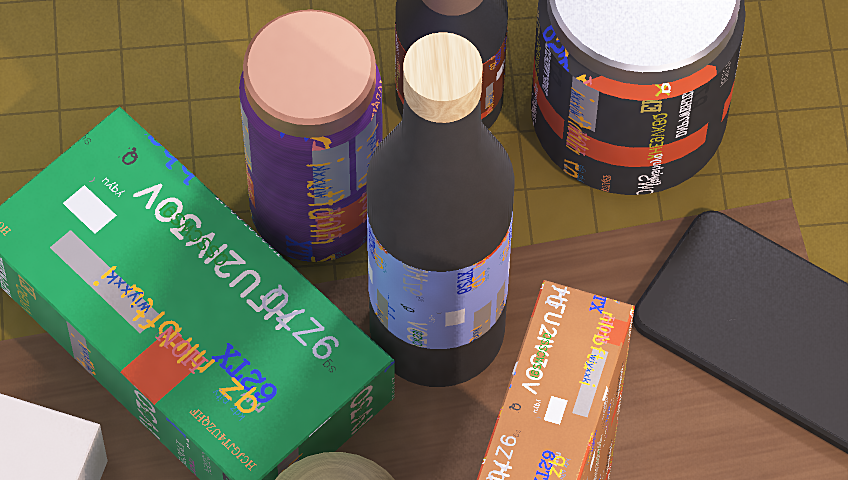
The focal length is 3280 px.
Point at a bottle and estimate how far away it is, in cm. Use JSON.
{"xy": [439, 222], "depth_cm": 130.5}
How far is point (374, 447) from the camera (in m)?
1.425
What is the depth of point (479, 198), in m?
1.304
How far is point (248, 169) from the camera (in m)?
1.422
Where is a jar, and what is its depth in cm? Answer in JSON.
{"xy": [310, 133], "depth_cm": 135.7}
